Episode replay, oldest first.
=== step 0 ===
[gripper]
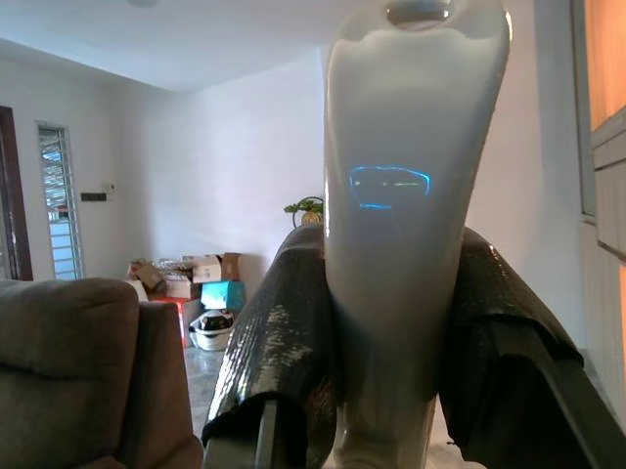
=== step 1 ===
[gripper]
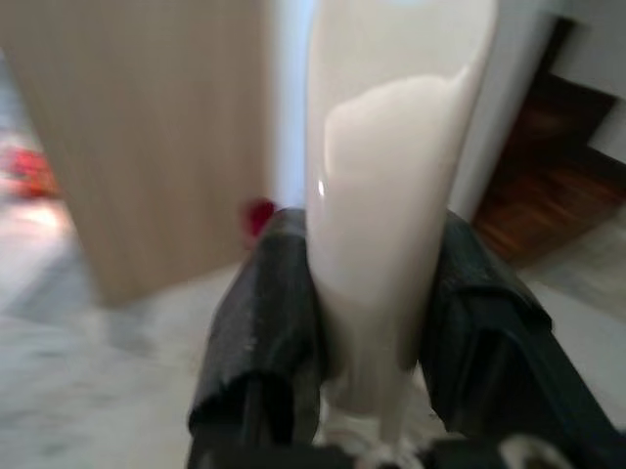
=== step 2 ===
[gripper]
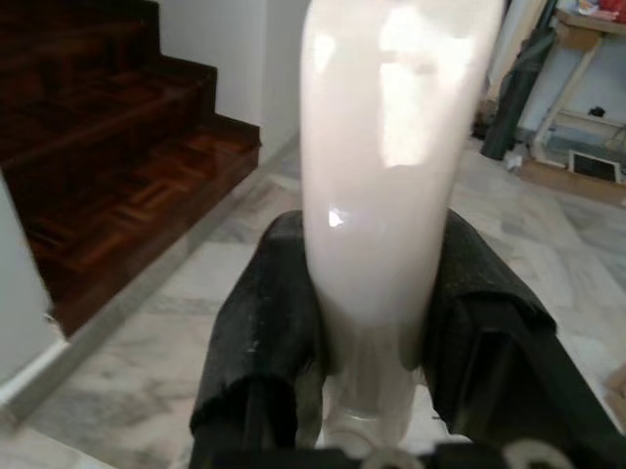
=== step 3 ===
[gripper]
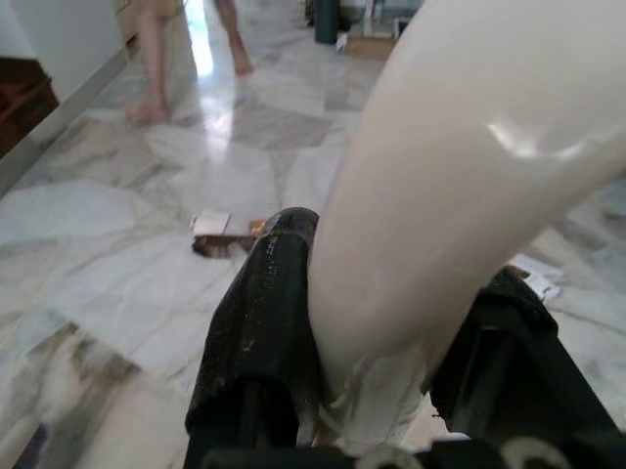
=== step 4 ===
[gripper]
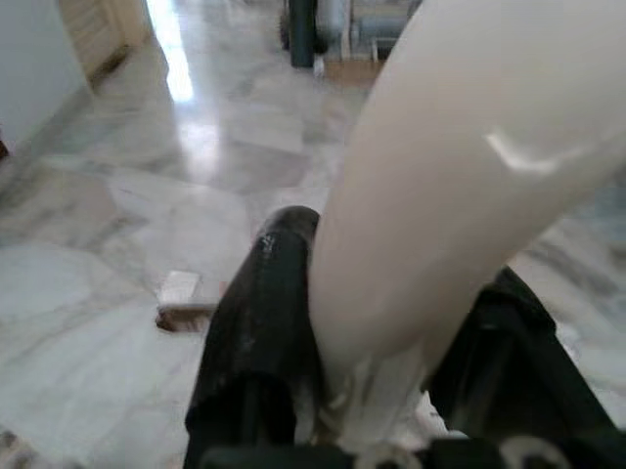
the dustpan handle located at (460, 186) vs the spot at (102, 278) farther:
spot at (102, 278)
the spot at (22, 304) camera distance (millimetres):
947
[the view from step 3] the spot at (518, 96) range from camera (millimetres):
61
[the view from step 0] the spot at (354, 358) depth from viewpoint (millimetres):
66
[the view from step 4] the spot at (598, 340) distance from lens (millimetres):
896
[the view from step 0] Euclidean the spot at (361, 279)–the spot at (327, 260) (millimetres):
7
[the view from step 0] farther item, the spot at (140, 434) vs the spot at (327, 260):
spot at (140, 434)
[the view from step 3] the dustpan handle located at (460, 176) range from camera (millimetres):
67
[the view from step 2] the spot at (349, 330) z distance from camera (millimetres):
65
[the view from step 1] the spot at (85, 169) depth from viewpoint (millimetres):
786
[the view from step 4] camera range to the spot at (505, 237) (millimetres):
67
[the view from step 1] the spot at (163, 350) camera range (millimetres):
911
